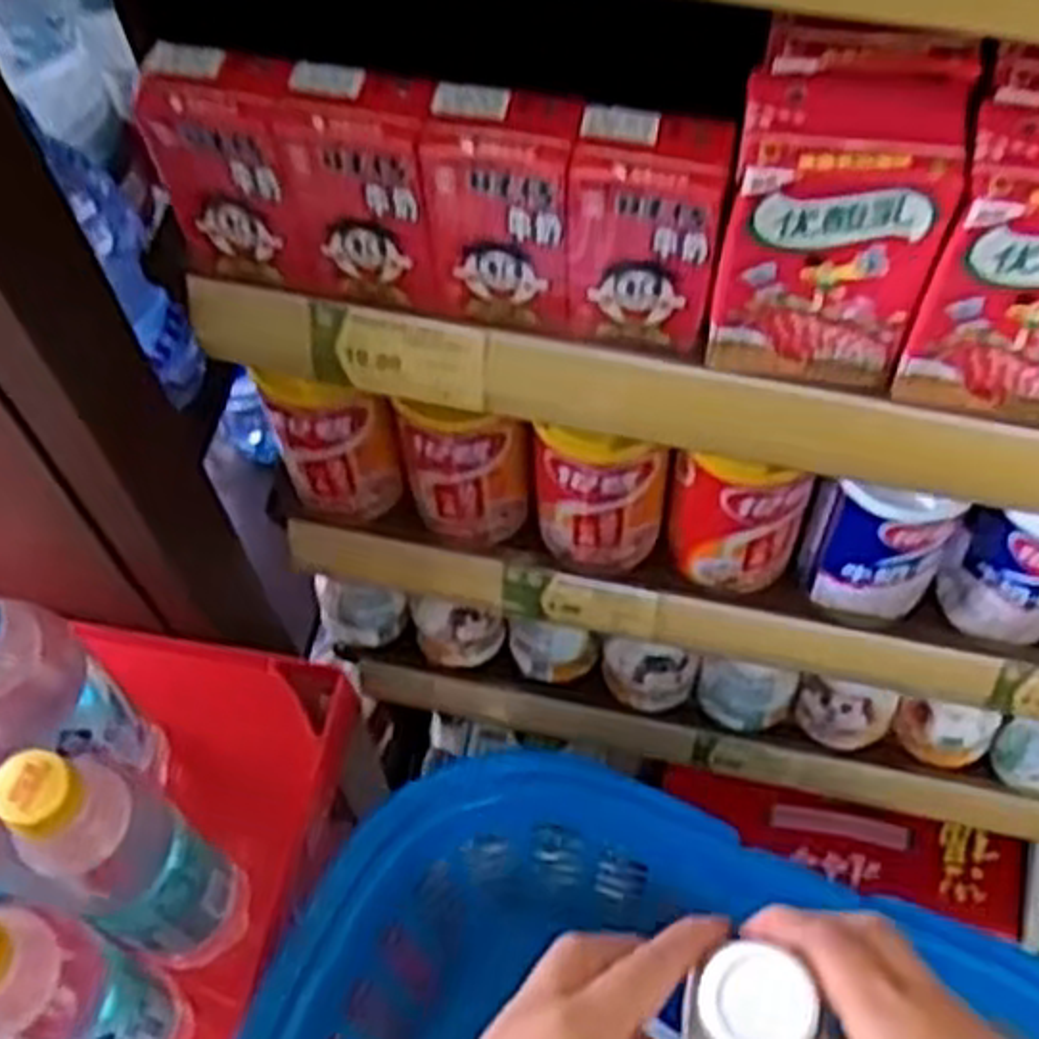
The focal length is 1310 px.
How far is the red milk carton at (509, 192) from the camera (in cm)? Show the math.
Opposite edges: (503, 88), (483, 324)
True size ~ 8.3 cm
Apparent size = sqrt((503 - 483)**2 + (324 - 88)**2) = 237 px
Depth = focal length * true size / apparent size = 1310 * 8.3 / 237 = 45.9 cm
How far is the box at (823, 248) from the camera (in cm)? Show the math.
Opposite edges: (870, 74), (817, 383)
True size ~ 10.5 cm
Apparent size = sqrt((870 - 817)**2 + (383 - 74)**2) = 314 px
Depth = focal length * true size / apparent size = 1310 * 10.5 / 314 = 43.8 cm
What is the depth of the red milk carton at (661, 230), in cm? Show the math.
Opposite edges: (664, 112), (623, 346)
True size ~ 8.3 cm
Apparent size = sqrt((664 - 623)**2 + (346 - 112)**2) = 238 px
Depth = focal length * true size / apparent size = 1310 * 8.3 / 238 = 45.7 cm
